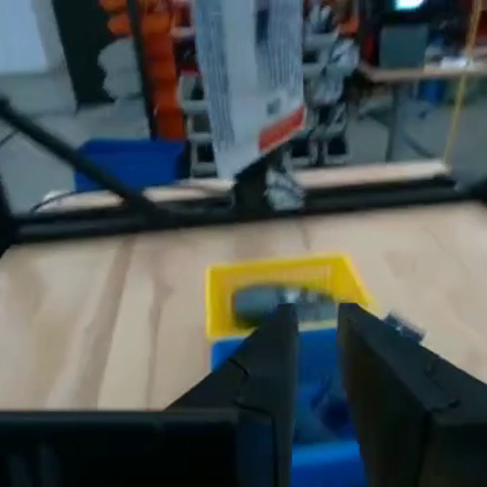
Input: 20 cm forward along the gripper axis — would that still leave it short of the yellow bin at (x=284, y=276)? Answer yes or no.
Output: yes
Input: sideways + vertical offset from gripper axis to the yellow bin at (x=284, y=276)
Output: right by 0.2 cm, down by 14.0 cm
